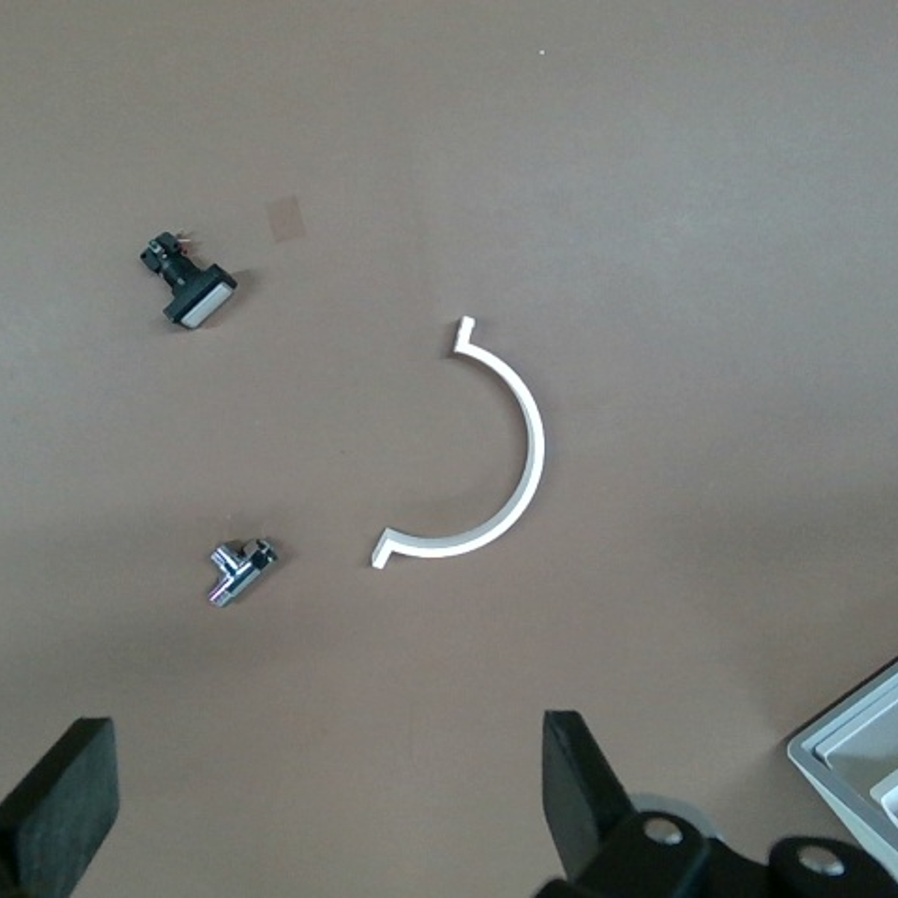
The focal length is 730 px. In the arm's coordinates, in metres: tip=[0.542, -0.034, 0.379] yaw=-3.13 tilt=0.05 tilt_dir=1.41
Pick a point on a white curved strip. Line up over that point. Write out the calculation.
White curved strip: at (395, 541)
Where the gripper would land: (369, 467)
Gap right in the picture ≈ 0.018 m
Gap up in the picture ≈ -0.052 m
Picture right, in the arm's axes = (cos(yaw), sin(yaw)) = (cos(-3.13), sin(-3.13)) = (-1.000, -0.012)
Picture up, in the arm's axes = (-sin(yaw), cos(yaw)) = (0.012, -1.000)
Move = gap right × picture right + gap up × picture up = 0.018 × (-1.000, -0.012) + (-0.052) × (0.012, -1.000) = (-0.019, 0.052) m
Goal = tip + move = (0.542, -0.034) + (-0.019, 0.052) = (0.523, 0.018) m
Distance to move = √((-0.019)² + 0.052²) = 0.055 m
Lined up to begin with (within 0.02 m)? 0.055 ≥ 0.02, so no
